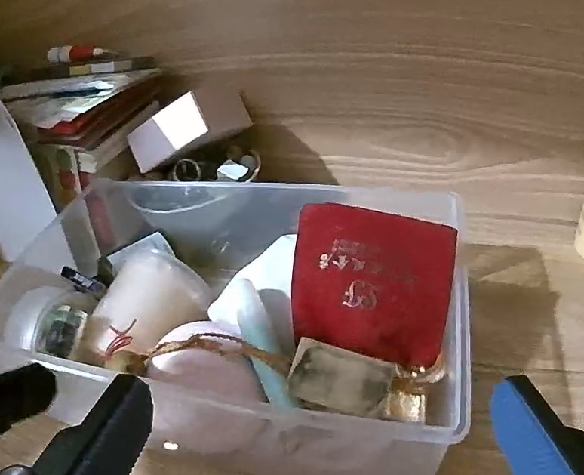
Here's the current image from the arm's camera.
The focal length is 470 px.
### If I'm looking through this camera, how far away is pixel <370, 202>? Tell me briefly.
The camera is separated from pixel <370, 202> by 277 millimeters.

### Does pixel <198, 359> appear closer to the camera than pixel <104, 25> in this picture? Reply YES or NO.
YES.

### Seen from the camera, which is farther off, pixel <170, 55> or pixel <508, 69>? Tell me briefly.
Between pixel <170, 55> and pixel <508, 69>, the one lying at greater depth is pixel <170, 55>.

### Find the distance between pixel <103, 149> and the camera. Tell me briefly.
The depth of pixel <103, 149> is 328 millimeters.

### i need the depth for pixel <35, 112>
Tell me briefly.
Pixel <35, 112> lies at roughly 294 millimeters from the camera.

